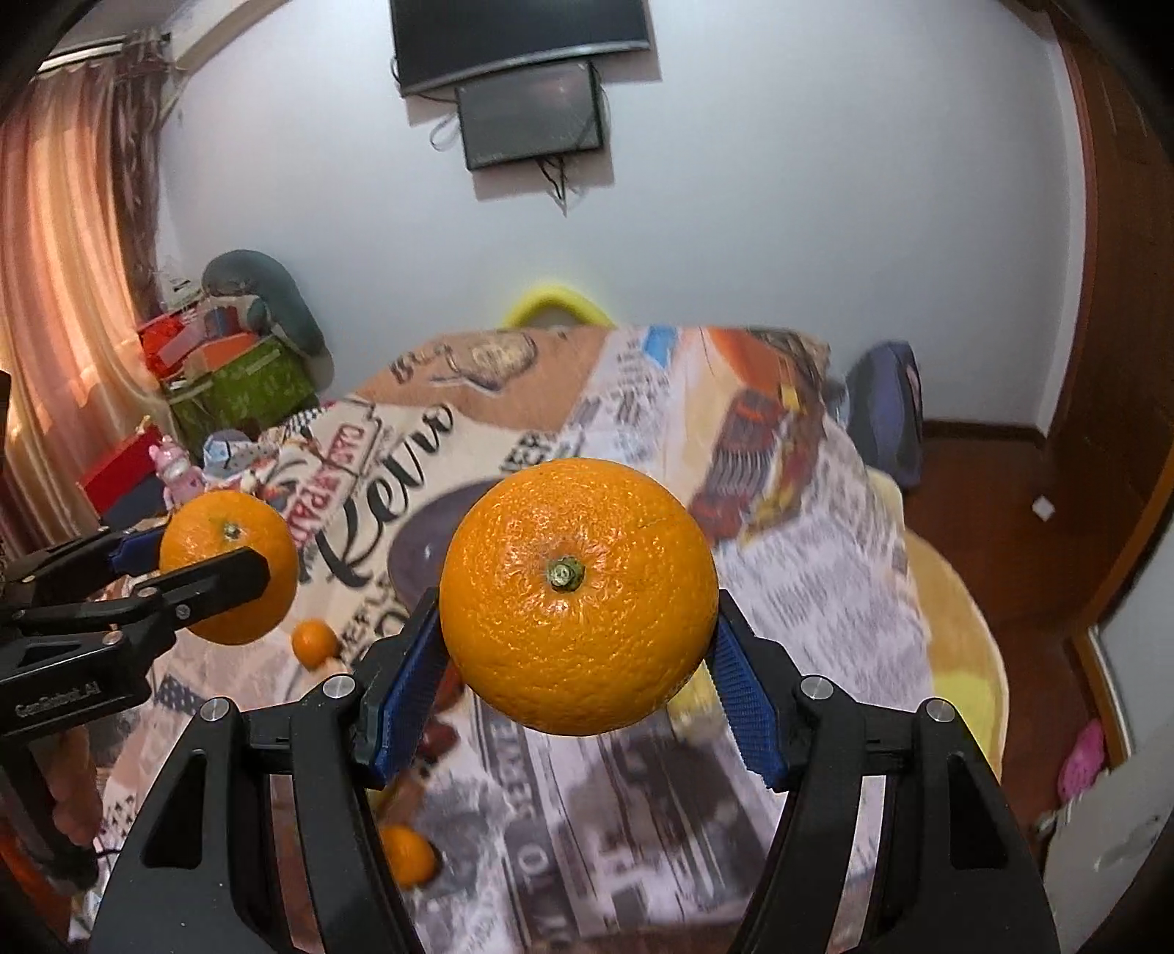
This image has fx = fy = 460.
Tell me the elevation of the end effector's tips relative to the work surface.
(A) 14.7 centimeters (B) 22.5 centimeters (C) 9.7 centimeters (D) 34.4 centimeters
(A) 14.7 centimeters

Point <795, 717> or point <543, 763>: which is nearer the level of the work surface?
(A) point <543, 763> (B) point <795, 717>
(A) point <543, 763>

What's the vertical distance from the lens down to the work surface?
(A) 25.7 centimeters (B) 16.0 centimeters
(A) 25.7 centimeters

